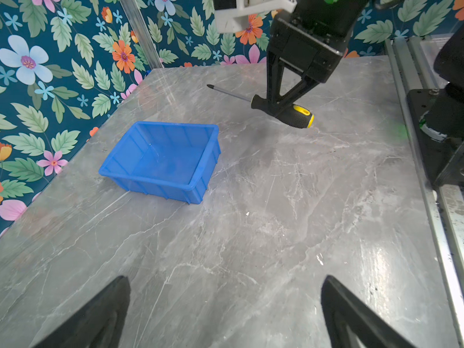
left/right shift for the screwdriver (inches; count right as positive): 3.4
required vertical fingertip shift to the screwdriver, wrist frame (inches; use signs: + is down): -1.5
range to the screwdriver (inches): 9.5
